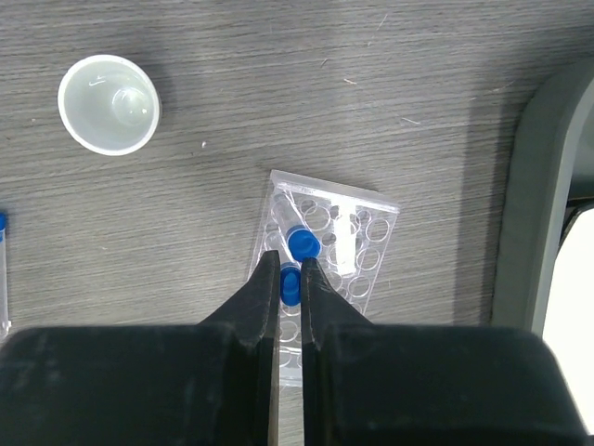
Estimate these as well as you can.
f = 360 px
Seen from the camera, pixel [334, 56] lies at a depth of 8.4 inches.
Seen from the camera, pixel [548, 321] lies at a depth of 9.9 inches.
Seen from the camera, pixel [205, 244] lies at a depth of 9.3 inches.
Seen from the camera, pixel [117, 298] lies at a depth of 9.4 inches.
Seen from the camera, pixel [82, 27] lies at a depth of 7.5 inches.
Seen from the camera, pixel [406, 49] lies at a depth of 8.6 inches.
